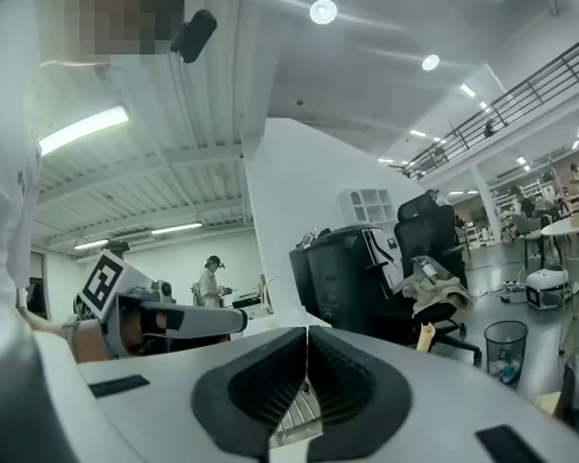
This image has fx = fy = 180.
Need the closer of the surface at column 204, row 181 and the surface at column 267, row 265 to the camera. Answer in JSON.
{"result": "surface at column 267, row 265"}

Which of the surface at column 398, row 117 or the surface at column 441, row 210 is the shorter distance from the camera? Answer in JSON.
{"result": "surface at column 441, row 210"}

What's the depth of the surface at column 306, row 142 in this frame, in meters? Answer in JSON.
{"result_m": 3.20}

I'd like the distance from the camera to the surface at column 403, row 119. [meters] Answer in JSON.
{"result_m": 5.29}

